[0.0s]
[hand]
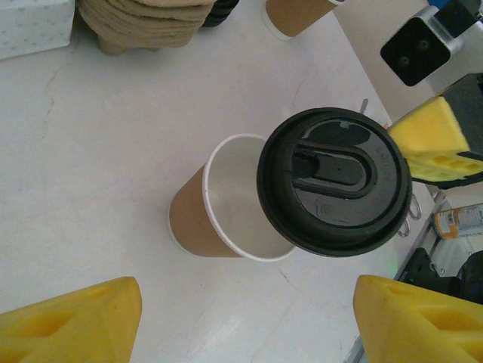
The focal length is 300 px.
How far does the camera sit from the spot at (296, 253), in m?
0.327 metres.
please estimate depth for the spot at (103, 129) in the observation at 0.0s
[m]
0.243 metres.
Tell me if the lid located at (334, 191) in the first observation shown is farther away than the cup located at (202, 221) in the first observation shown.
No.
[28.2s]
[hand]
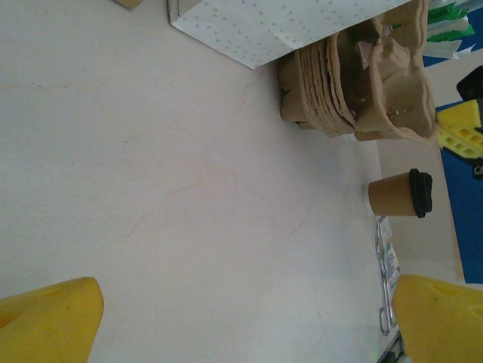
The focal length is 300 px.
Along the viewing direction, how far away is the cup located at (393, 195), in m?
0.528 metres.
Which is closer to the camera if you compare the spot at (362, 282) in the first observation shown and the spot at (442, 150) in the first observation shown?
The spot at (362, 282) in the first observation shown.
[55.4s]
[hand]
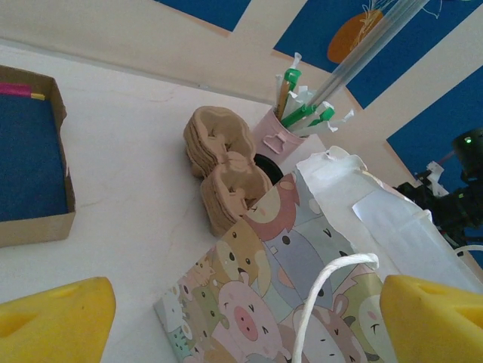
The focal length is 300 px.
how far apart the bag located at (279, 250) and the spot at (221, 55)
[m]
0.584 metres.
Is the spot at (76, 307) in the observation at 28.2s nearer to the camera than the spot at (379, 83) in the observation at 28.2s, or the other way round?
The spot at (76, 307) in the observation at 28.2s.
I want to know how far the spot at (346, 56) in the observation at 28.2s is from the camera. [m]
0.310 metres.
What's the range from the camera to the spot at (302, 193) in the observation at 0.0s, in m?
0.151 metres.
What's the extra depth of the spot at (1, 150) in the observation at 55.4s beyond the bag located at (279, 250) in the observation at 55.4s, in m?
0.136 metres.
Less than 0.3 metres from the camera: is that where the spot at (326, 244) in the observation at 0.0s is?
Yes.
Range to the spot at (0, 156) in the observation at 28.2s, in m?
0.131 metres.
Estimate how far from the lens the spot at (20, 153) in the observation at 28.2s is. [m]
0.137 metres.
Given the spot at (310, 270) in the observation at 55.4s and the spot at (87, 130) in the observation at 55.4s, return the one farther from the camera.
The spot at (87, 130) in the observation at 55.4s.
